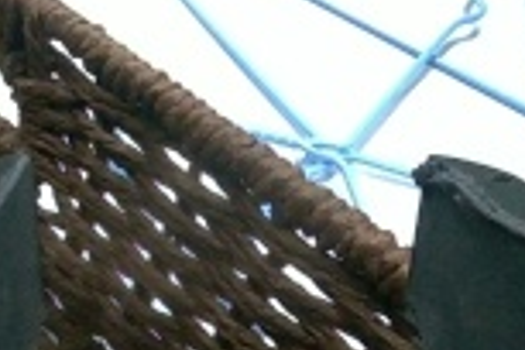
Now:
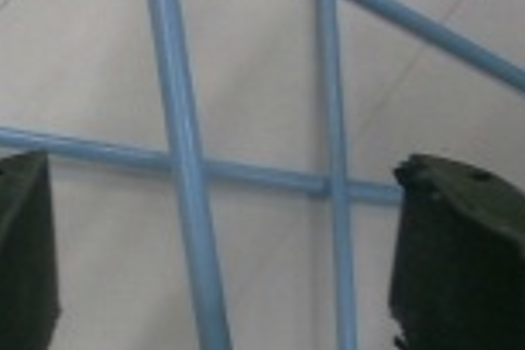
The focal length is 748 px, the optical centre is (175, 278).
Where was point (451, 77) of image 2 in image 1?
out of view
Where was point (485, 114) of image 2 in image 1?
out of view
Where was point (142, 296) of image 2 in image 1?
hidden
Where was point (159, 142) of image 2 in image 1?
hidden
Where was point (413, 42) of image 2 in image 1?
out of view
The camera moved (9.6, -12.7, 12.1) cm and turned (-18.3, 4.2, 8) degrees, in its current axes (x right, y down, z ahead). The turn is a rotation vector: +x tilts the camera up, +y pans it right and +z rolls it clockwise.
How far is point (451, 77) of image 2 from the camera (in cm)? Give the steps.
Match in image 1: out of view, so can't triangulate
Depth ≈ 20.1 cm
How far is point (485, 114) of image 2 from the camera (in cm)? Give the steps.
Match in image 1: out of view, so can't triangulate
Depth ≈ 19.8 cm
